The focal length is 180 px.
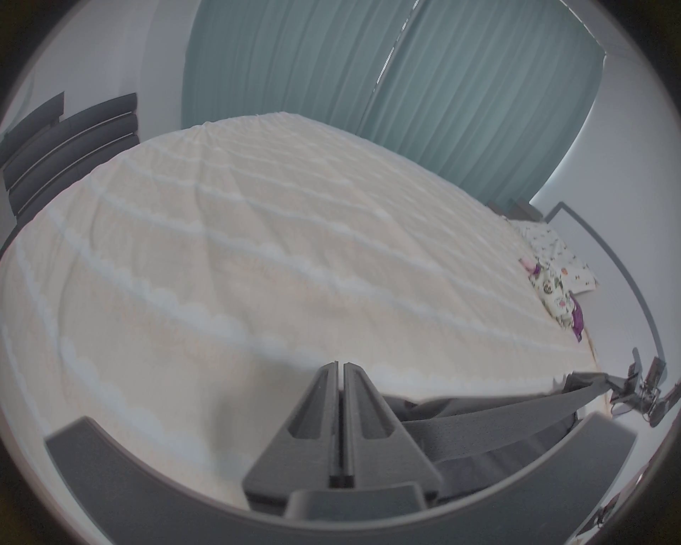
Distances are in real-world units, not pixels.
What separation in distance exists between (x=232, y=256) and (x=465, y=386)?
0.25m

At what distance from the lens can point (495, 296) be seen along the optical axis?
267 millimetres

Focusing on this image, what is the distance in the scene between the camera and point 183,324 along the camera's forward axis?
0.321ft

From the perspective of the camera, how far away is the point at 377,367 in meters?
0.13

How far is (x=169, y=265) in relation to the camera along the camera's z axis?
117mm

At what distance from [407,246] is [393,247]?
1.18 inches

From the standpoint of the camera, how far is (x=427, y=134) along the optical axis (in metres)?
1.06

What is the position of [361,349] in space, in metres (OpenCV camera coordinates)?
(0.017, 0.058, 0.134)

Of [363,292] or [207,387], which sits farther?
[363,292]

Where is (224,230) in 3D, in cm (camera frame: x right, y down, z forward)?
(-11.1, -4.1, 15.9)

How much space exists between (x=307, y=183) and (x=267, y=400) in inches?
11.25

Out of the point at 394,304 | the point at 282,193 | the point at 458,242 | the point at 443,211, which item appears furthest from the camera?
the point at 443,211

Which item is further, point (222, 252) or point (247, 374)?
point (222, 252)

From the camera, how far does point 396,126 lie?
3.467ft

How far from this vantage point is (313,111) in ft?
3.45

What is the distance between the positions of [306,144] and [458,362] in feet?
1.87

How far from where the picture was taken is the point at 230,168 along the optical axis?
0.798 feet

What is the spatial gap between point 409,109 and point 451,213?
107.5 cm

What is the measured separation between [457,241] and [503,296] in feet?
0.48

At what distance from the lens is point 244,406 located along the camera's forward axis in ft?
0.28

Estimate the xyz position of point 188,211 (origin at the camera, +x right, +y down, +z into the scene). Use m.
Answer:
(-0.163, -0.067, 0.160)

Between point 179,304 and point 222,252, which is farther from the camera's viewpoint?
point 222,252

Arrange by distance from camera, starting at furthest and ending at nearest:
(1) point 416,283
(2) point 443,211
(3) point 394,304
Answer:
1. (2) point 443,211
2. (1) point 416,283
3. (3) point 394,304
